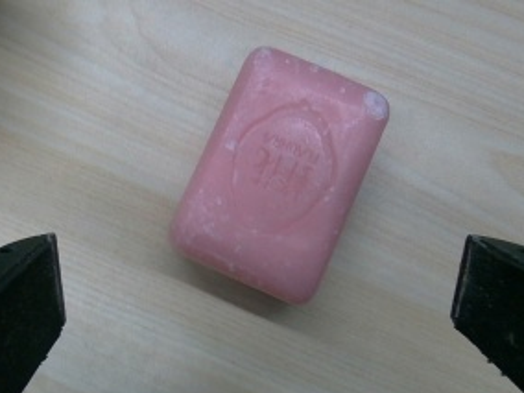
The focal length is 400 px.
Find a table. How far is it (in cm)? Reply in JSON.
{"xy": [476, 93], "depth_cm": 15.9}
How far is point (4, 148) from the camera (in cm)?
16.0
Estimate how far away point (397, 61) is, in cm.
16.1
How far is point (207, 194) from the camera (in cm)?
12.9
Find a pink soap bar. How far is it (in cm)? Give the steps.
Position in the image: (279, 172)
Opposite edges: (233, 277), (327, 70)
Size in the image = √((327 − 233)² + (277 − 70)²) = 227 px
Physical size ≈ 7.5 cm
Distance from the camera = focal length × physical size / size in the image = 400 × 7.5 / 227 = 13.2 cm
